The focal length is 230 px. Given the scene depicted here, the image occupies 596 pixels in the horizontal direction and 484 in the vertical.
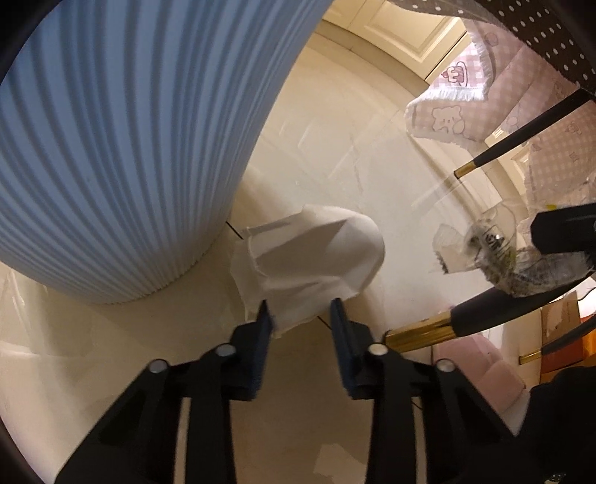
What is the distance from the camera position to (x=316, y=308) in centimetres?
11.8

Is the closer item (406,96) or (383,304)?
(383,304)

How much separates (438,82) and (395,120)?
0.141m

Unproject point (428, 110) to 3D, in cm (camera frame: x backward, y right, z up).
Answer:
(-31.2, 23.2, 25.1)

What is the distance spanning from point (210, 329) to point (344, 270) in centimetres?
8.5

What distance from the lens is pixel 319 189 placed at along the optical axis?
8.07 inches

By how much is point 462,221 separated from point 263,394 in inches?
14.78

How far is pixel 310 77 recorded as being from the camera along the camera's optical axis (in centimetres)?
33.8

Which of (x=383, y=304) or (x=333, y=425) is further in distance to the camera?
(x=383, y=304)

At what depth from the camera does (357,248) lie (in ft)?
0.402

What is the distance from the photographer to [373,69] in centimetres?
61.6

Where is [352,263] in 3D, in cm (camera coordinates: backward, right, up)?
(-12.3, 2.9, -0.8)

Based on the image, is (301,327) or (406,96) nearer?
(301,327)

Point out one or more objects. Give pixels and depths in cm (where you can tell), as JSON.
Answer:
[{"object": "pink checked cloth", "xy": [462, 101], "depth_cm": 23.1}, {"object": "crumpled white tissue", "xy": [309, 257], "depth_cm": 12.0}, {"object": "ribbed blue bin", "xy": [123, 142]}]

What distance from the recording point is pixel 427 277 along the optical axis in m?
0.214

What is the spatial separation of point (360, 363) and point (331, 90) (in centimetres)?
42.2

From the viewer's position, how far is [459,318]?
0.117 m

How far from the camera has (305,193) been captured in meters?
0.196
